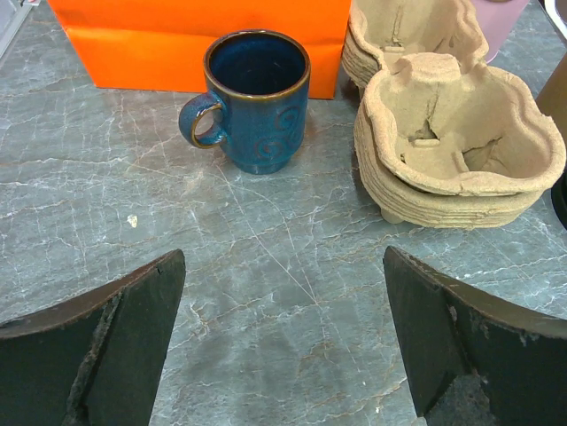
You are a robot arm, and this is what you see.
The cardboard cup carriers at <456, 143> or the spot at pixel <256, 351>: which one is nearer the camera? Tell me briefly. -> The spot at pixel <256, 351> is closer.
The spot at pixel <65, 83>: less than 20 in from camera? (Y/N) -> Y.
What's the distance to the spot at pixel <117, 111> from the camera position? Tell me briefly. -> It's roughly 11.5 in from the lens.
